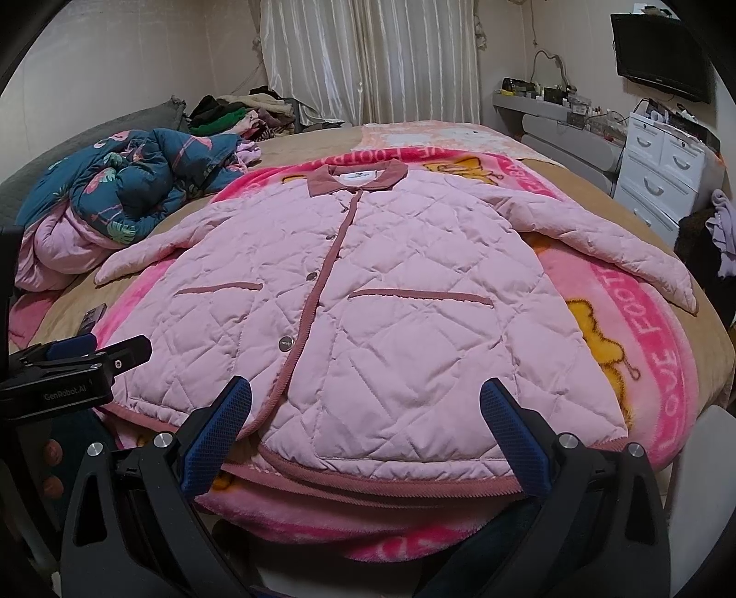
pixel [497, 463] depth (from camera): 14.9 centimeters.
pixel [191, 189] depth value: 83.8 centimeters.
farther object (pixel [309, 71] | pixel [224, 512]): Pixel [309, 71].
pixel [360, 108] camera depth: 227.6 centimeters.
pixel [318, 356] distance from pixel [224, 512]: 19.3 centimeters.
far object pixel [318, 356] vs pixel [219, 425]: Pixel [318, 356].
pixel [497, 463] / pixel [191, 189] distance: 113.1 centimeters.
